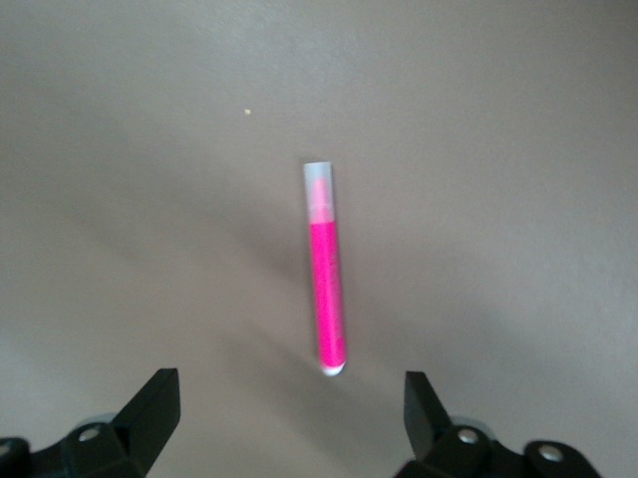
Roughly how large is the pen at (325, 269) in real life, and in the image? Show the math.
True size: about 13.0 cm
Edge pixels: (317, 163), (334, 374)
Size in the image = sqrt((334 - 317)^2 + (374 - 163)^2) = 212 px
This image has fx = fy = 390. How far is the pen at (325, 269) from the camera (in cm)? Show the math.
Depth = focal length * true size / size in the image = 390 * 13.0 / 212 = 23.9 cm
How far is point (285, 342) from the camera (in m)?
0.252
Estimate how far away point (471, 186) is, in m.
0.226
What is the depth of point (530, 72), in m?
0.213
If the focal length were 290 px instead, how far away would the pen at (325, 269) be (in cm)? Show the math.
Depth = focal length * true size / size in the image = 290 * 13.0 / 212 = 17.8 cm
